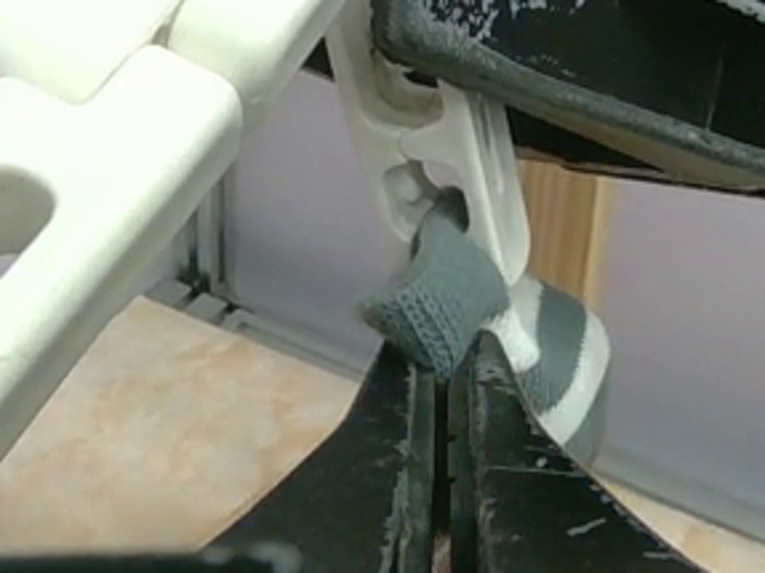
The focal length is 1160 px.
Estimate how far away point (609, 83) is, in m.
0.163
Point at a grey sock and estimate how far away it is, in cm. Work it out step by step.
Position in the image: (443, 294)
Opposite edges: (409, 259), (497, 316)
Span in the image = sqrt((497 - 409)**2 + (316 - 259)**2) = 105 px
Physical span ~ 1.3 cm
Depth = focal length * physical span / span in the image = 1160 * 1.3 / 105 = 14.4 cm
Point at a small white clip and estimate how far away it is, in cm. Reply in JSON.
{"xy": [438, 142], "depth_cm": 15.2}
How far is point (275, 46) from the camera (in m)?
0.110
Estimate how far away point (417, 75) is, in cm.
15.5
